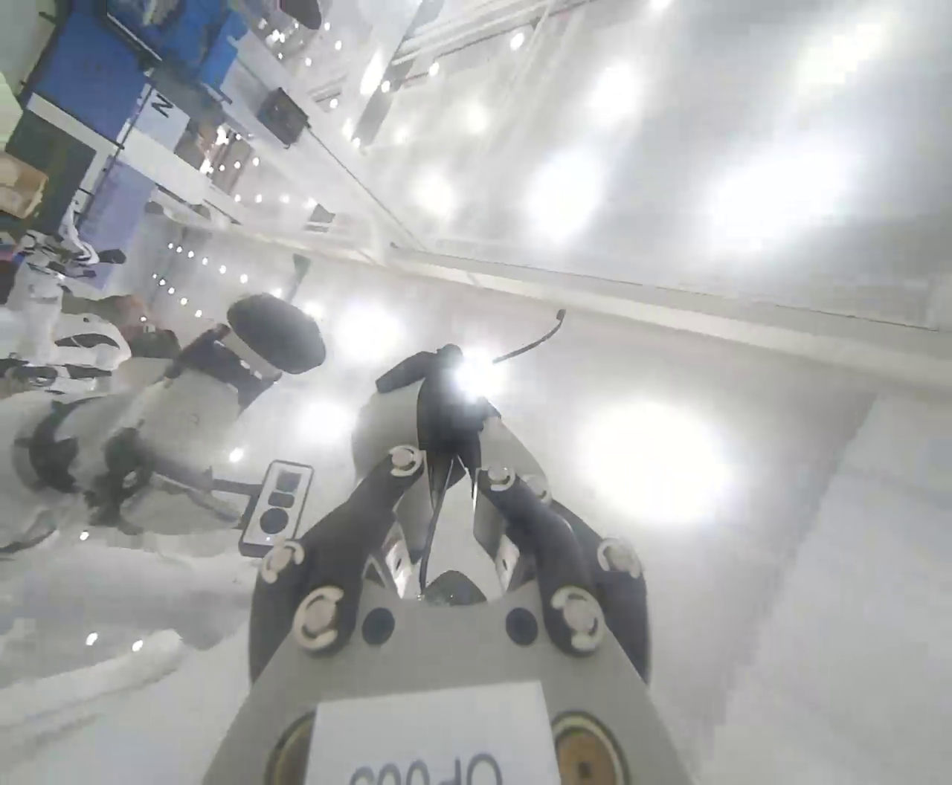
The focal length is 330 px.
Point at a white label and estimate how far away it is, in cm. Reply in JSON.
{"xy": [471, 734], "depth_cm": 5.1}
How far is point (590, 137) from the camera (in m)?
2.796
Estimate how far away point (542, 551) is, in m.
0.077
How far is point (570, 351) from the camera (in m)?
2.435
